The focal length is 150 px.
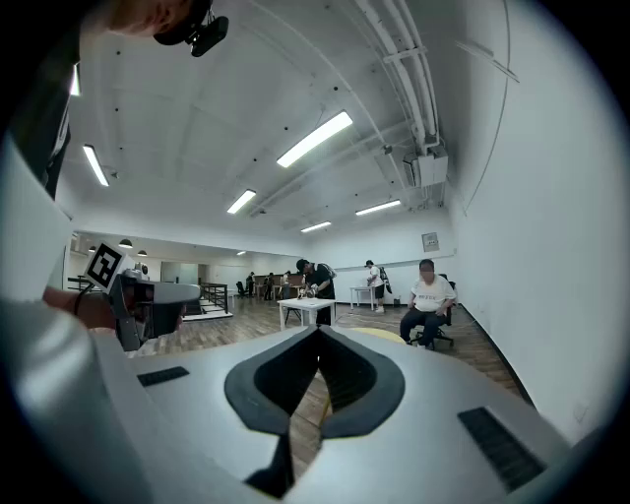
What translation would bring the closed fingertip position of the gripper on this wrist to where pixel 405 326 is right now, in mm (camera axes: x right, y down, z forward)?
(1217, 952, 1689)

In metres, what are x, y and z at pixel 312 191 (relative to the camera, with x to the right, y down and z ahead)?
(-0.157, -1.754, 3.982)

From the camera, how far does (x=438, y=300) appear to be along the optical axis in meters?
1.626

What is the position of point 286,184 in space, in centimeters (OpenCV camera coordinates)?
(-80.6, -180.2, 361.2)

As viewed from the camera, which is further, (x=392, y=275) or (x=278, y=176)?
(x=392, y=275)

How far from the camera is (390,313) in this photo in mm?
3814

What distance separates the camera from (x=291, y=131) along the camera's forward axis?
2258mm

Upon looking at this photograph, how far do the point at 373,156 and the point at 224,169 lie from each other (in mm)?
3333

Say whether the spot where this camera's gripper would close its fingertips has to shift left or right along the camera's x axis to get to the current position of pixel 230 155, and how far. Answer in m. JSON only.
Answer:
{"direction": "left", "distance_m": 1.861}

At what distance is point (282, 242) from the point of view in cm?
592.5

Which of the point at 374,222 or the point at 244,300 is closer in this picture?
the point at 374,222

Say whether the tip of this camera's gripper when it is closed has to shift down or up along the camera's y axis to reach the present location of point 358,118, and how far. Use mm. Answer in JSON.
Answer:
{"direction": "up", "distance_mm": 2316}

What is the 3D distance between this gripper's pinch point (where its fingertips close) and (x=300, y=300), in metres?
2.651

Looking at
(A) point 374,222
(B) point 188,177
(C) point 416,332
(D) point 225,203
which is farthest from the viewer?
(A) point 374,222

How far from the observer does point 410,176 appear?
97.40 inches

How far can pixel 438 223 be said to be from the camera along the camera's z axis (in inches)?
151.99

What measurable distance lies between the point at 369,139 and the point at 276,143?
5.794ft

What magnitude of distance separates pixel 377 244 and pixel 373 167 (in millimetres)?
2752

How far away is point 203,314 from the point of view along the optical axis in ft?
12.180

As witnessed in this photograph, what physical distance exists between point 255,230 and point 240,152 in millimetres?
2943

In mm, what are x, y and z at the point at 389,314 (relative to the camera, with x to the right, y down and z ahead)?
(1953, 1657, 3720)

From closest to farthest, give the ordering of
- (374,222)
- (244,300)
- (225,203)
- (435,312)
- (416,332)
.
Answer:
(435,312)
(416,332)
(225,203)
(374,222)
(244,300)

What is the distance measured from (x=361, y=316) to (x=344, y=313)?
0.651 m

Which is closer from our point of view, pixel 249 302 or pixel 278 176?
pixel 278 176

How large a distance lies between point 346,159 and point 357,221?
119.45 inches

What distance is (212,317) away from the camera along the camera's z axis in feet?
11.899

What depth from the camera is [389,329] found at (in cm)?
269.6
